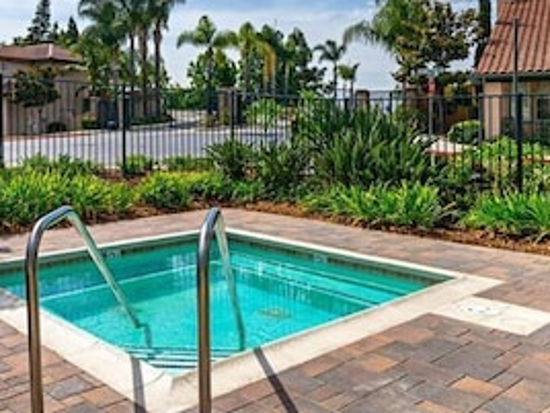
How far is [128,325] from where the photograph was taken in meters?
5.37

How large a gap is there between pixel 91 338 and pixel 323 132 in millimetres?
6784

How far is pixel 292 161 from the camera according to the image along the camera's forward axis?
10.7 metres

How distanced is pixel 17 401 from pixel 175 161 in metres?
10.7

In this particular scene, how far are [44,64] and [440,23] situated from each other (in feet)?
80.1

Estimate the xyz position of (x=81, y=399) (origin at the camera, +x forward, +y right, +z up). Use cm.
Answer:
(331, -100, -99)

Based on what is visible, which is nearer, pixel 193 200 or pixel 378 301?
pixel 378 301

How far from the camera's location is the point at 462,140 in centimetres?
1055

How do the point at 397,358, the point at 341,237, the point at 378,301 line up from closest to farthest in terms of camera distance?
the point at 397,358 → the point at 378,301 → the point at 341,237

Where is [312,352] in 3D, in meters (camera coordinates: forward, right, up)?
(4.00, 0.22, -0.88)

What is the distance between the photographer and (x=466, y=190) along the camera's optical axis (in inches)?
356

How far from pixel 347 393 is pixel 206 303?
1.14 metres

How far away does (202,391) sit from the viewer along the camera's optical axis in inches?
107

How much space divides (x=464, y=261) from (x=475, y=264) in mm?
117

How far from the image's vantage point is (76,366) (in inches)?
147

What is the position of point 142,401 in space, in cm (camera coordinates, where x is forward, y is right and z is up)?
(330, -68, -99)

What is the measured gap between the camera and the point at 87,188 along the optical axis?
9515mm

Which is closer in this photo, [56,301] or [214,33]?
[56,301]

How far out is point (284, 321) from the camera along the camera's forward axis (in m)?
5.59

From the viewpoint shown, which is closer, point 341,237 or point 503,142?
point 341,237

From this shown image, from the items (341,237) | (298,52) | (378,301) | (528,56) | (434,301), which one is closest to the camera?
(434,301)

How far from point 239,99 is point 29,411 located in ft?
35.3

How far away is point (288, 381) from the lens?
3601mm
